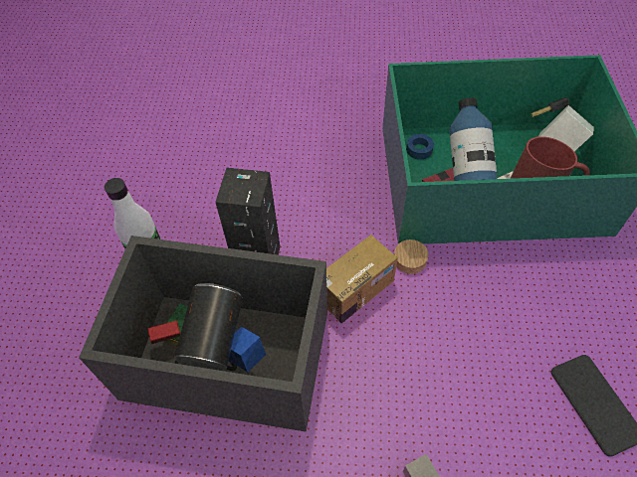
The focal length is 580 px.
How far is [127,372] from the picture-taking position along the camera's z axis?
77.7 cm

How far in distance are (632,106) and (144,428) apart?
3.825 ft

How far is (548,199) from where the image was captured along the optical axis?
95.7cm

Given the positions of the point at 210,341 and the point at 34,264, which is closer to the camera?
the point at 210,341

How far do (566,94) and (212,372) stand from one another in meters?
0.887

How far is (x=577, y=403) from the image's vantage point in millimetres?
875

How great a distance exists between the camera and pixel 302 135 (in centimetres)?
121.9

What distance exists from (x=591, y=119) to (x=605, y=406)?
55.2cm

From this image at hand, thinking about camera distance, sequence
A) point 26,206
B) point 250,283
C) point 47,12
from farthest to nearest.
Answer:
point 47,12 → point 26,206 → point 250,283

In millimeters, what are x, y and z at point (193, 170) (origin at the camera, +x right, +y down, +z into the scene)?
(-254, -139, 1171)

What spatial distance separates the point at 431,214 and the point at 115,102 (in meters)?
0.764

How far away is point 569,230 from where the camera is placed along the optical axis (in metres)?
1.034

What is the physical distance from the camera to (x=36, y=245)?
1.074m

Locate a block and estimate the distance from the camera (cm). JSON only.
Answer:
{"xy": [163, 332], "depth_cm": 90.6}

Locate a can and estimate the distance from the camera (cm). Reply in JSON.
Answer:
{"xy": [209, 327], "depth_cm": 78.6}

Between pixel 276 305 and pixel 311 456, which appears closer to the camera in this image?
pixel 311 456

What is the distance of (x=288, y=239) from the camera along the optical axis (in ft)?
3.505

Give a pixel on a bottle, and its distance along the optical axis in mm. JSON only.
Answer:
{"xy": [472, 144], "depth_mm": 927}

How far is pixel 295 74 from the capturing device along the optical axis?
52.42 inches

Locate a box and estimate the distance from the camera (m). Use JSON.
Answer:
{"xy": [248, 211], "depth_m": 0.861}

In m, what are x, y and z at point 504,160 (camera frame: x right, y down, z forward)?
(0.375, -0.158, 1.163)
